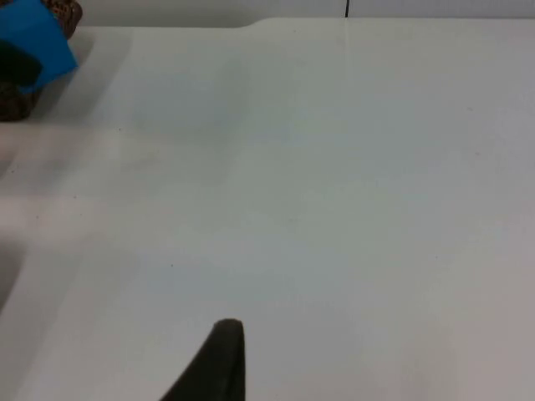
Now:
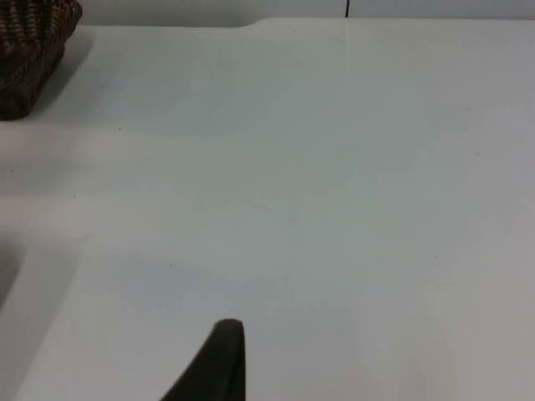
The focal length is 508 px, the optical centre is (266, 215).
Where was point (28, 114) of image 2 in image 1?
[28, 115]
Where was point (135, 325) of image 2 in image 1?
[135, 325]
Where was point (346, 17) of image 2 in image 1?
[346, 16]
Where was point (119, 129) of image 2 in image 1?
[119, 130]
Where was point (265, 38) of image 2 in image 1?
[265, 38]
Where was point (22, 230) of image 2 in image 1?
[22, 230]
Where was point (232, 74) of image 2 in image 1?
[233, 75]
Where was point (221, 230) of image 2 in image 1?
[221, 230]
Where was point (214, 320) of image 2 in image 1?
[214, 320]
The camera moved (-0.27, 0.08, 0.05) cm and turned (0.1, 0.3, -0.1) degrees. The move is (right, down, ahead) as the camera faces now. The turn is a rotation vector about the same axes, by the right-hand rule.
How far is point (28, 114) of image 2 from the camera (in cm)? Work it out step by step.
Match in image 1: (28, 115)
Lens distortion: small
Corrected for the turn = (28, 115) rotated by (-0.1, -0.3, 0.1) degrees = (25, 115)
Disparity in x = 25 - 28 = -3 px, too small to triangulate
Estimated depth ≈ 59.8 cm
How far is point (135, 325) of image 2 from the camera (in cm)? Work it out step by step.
Match in image 1: (135, 325)
Lens distortion: small
Corrected for the turn = (135, 325) rotated by (-0.1, -0.3, 0.1) degrees = (132, 326)
Disparity in x = 132 - 135 = -3 px, too small to triangulate
Estimated depth ≈ 42.3 cm
